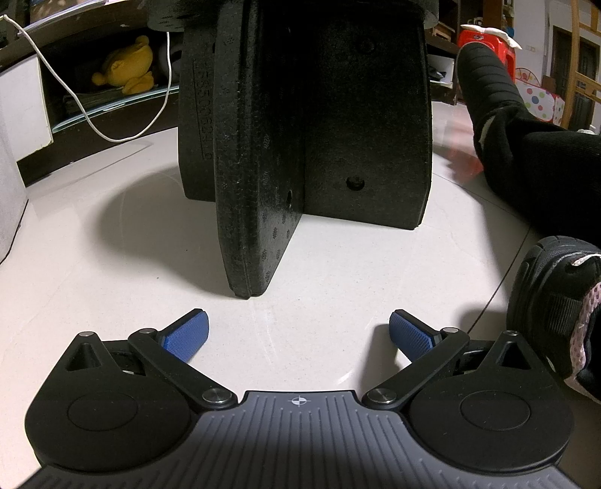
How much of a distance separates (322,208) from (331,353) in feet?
0.47

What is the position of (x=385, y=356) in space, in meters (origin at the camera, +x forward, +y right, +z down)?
(0.155, 0.052, 0.065)

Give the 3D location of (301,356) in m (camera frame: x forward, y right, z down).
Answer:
(0.156, 0.002, 0.063)

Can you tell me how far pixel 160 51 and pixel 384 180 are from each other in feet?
2.44

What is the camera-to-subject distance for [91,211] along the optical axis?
28.8cm

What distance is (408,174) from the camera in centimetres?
22.1

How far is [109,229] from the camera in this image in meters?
0.26

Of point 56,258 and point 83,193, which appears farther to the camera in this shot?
point 83,193

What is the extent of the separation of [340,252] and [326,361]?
3.83 inches

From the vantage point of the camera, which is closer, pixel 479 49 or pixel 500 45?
pixel 479 49

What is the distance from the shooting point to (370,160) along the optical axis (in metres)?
0.22

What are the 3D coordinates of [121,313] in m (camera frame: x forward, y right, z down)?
(0.175, -0.131, 0.049)

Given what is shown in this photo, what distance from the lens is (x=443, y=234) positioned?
243 mm

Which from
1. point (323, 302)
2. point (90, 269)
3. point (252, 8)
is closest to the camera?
point (252, 8)

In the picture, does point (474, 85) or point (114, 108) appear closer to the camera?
point (474, 85)

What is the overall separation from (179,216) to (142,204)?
6.7cm

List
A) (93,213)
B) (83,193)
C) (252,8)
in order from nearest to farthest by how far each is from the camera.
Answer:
(252,8)
(93,213)
(83,193)

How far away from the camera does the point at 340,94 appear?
20.0cm

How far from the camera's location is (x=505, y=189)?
281 millimetres

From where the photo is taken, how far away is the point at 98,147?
0.49m

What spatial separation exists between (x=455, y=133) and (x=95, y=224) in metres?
0.70

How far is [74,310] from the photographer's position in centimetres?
17.1

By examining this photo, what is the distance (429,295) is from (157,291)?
0.20m
